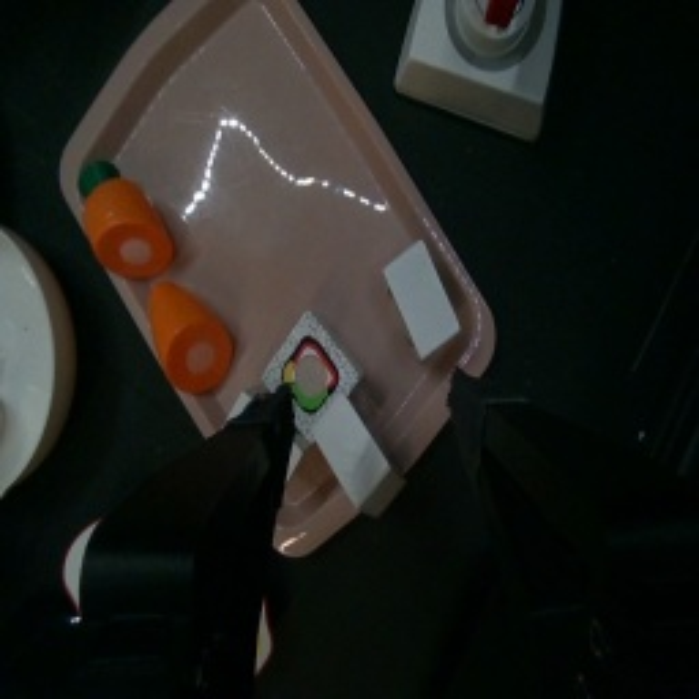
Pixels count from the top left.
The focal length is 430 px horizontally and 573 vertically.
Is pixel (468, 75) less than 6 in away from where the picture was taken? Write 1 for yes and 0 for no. 0
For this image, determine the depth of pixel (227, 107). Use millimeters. I'd say 242 mm.
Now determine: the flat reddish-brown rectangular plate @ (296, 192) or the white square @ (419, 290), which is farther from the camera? That's the flat reddish-brown rectangular plate.
